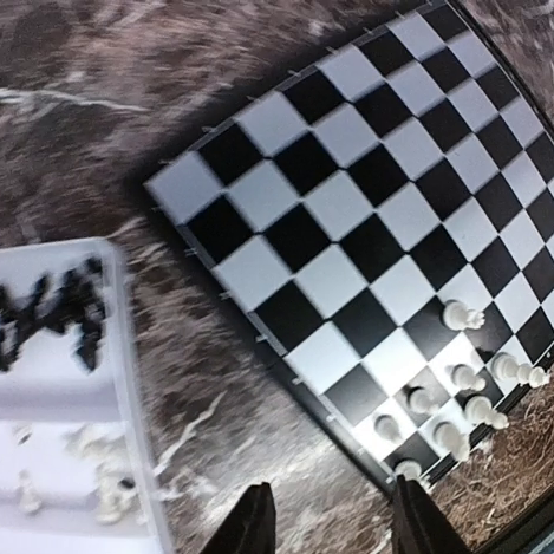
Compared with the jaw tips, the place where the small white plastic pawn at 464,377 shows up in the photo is higher.
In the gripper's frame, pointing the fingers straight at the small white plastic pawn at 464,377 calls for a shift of 3.4 in right and 2.6 in down.
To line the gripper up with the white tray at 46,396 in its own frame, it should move 7.3 in left and 2.6 in down.
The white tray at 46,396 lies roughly 8.7 in from the fingertips.
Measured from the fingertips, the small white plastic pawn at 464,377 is 6.9 in away.
